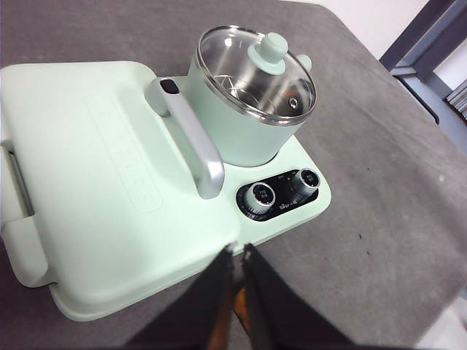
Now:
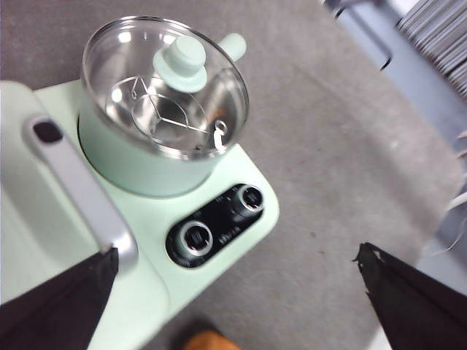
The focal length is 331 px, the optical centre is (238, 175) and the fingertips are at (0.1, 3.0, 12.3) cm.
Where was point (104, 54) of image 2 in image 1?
[212, 49]
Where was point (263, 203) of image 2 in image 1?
[319, 186]
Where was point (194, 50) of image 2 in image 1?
[280, 42]
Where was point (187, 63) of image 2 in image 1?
[275, 50]
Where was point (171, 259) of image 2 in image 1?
[240, 209]
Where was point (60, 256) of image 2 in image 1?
[167, 175]
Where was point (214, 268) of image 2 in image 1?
[275, 226]
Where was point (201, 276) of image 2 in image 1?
[263, 228]
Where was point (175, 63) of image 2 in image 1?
[265, 51]
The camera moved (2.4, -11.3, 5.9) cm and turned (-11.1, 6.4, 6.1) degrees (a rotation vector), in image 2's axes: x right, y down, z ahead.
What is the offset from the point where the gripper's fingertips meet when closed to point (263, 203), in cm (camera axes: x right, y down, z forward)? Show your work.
Match in image 1: (319, 186)
Lens distortion: small
With the camera's turn undone = (319, 186) rotated by (11.1, -6.4, -6.1) degrees = (279, 115)
Parallax in y = 115 - 203 = -88 px
Pixels from centre = 115 - 175 = -60 px
Depth = (focal length · move down - pixels from centre · move ahead) / parallax = (331 · (-11.3) - (-60) · 5.9) / (-88) = (-3740.3 - (-354)) / (-88) = -3386.3 / (-88) = 38.5 cm
Right of the camera = (x - centre x) · depth / focal length = (263 - 238) · 38.5 / 331 = 2.9 cm
Down from the camera = (y - centre y) · depth / focal length = (203 - 175) · 38.5 / 331 = 3.3 cm
From the fingertips = (right, down, depth) - fingertips = (2.9, 3.3, 38.5) - (0.1, 3.0, 12.3) = (2.8, 0.3, 26.2) cm
Between the fingers? no
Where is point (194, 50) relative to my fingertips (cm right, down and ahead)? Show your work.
Match in image 1: (280, 42)
Lens distortion: small
With the camera's turn undone = (280, 42) rotated by (11.1, -6.4, -6.1) degrees = (226, -41)
Parallax in y = -41 - 50 = -91 px
Pixels from centre = -41 - 175 = -216 px
Depth = (focal length · move down - pixels from centre · move ahead) / parallax = (331 · (-11.3) - (-216) · 5.9) / (-91) = (-3740.3 - (-1274.4)) / (-91) = -2465.9 / (-91) = 27.1 cm
Right of the camera = (x - centre x) · depth / focal length = (194 - 238) · 27.1 / 331 = -3.6 cm
Down from the camera = (y - centre y) · depth / focal length = (50 - 175) · 27.1 / 331 = -10.2 cm
From the fingertips = (right, down, depth) - fingertips = (-3.6, -10.2, 27.1) - (0.1, 3.0, 12.3) = (-3.7, -13.2, 14.8) cm
Between the fingers? no
